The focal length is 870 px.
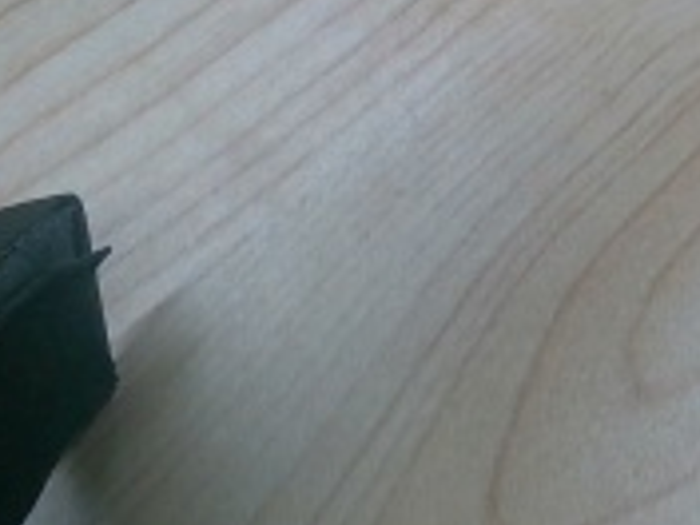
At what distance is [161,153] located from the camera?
0.109m

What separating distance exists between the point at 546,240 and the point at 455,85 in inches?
0.94

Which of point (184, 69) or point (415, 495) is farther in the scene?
point (184, 69)

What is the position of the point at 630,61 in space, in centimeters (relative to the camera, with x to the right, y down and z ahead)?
(3.6, -2.6, 10.6)

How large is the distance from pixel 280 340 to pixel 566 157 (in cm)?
4.0

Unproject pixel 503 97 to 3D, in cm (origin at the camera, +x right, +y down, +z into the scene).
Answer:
(1.9, -2.1, 10.6)

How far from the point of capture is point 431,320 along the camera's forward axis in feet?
0.319

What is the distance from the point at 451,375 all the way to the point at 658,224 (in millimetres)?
30

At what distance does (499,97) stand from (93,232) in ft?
0.169

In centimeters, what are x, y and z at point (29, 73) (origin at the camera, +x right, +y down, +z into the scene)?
(-4.0, -2.4, 11.6)

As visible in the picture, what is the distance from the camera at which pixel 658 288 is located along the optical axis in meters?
0.095

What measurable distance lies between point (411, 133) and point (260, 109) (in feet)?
0.063

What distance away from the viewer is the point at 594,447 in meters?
0.090

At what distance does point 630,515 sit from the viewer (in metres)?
0.086

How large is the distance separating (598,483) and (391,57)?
0.058 meters

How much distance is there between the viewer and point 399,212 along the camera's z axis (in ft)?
0.336

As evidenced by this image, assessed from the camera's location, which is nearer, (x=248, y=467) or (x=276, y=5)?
(x=248, y=467)

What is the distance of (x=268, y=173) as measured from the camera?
107mm

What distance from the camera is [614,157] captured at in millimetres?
102

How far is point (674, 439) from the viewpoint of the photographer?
8.9 centimetres
